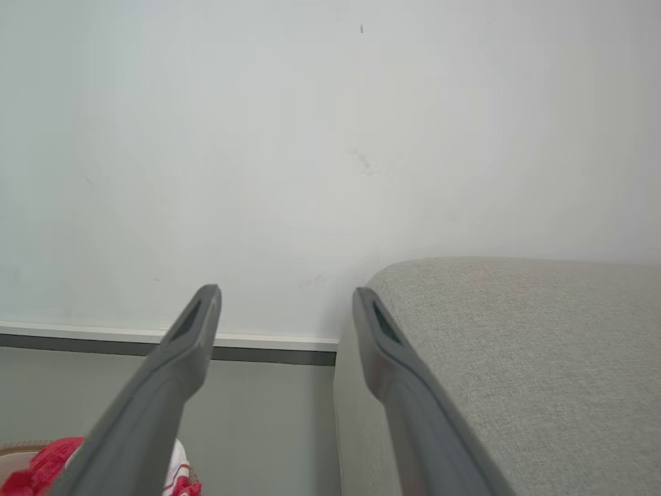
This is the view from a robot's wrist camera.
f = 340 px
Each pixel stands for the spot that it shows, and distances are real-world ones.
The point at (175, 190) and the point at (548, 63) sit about 566 mm from each other.
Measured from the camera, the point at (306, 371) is 694 mm away.
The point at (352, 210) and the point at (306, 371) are 361 mm apart.
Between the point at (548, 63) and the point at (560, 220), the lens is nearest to the point at (548, 63).
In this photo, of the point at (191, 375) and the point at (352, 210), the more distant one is the point at (352, 210).
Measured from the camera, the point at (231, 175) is 523 mm away.
